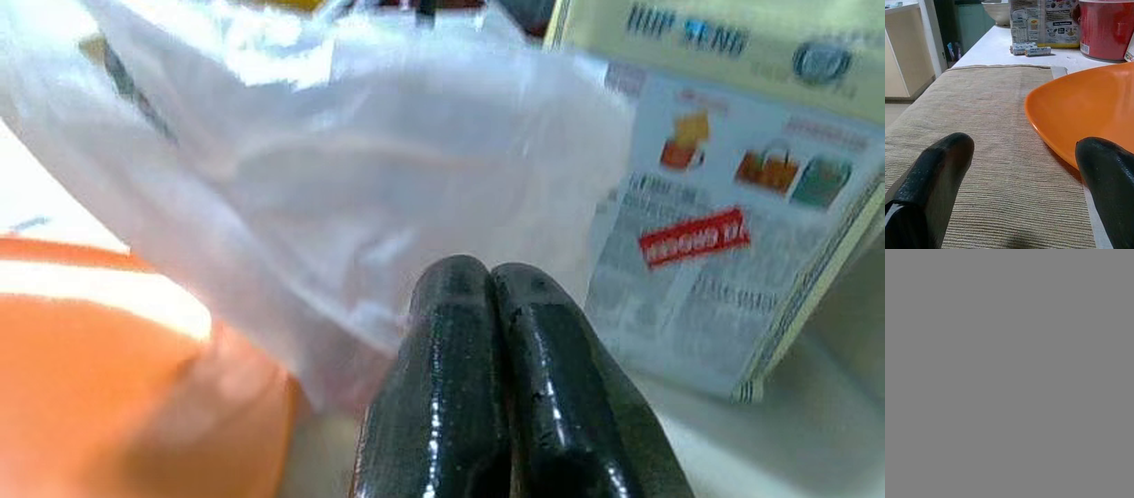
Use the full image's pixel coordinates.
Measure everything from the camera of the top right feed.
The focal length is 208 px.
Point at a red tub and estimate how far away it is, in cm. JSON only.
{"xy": [1105, 29], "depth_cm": 30.7}
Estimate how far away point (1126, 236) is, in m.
0.07
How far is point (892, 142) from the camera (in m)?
0.18
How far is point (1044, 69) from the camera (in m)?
0.32
